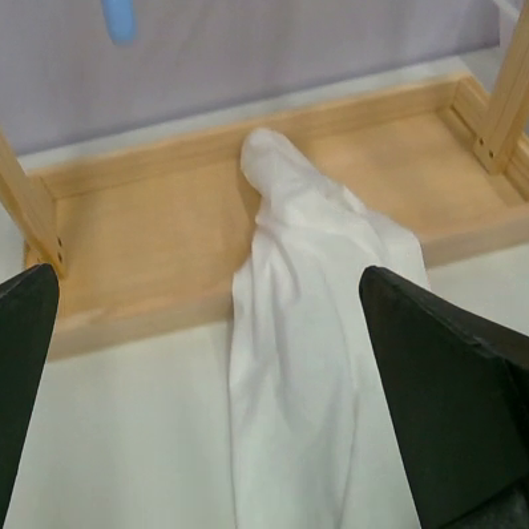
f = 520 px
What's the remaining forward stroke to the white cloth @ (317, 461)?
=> Approximately 1.5 inches.
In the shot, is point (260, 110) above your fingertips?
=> Yes.
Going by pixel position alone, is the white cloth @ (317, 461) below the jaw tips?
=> Yes.
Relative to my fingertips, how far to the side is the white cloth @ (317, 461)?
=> Approximately 3.2 inches right.
